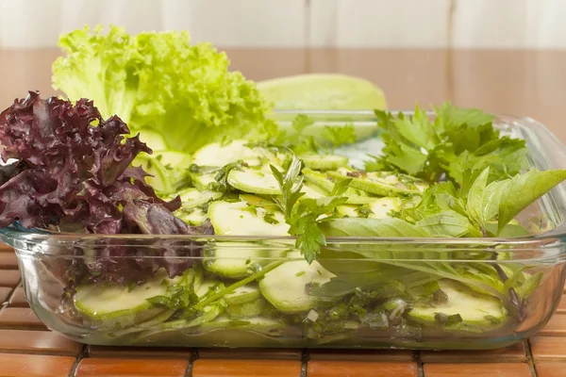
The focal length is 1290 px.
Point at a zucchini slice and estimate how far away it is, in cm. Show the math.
Pixel: (121, 302)
Edges: (76, 308), (177, 281)
Span in pixels = sqrt((177 - 76)**2 + (308 - 281)**2) = 105 px
True span ~ 4.9 cm
Depth = focal length * true span / span in pixels = 1290 * 4.9 / 105 = 60.2 cm
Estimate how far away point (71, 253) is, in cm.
60.0
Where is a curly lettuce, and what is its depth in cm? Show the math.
Pixel: (161, 86)
Edges: (59, 44), (274, 123)
Span in pixels = sqrt((274 - 59)**2 + (123 - 44)**2) = 229 px
True span ~ 14.1 cm
Depth = focal length * true span / span in pixels = 1290 * 14.1 / 229 = 79.4 cm
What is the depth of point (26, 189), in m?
0.613
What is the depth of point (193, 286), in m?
0.602
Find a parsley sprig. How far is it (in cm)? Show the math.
Pixel: (447, 145)
Edges: (383, 139), (526, 153)
Span in pixels = sqrt((526 - 383)**2 + (153 - 139)**2) = 144 px
True span ~ 8.5 cm
Depth = focal length * true span / span in pixels = 1290 * 8.5 / 144 = 76.1 cm
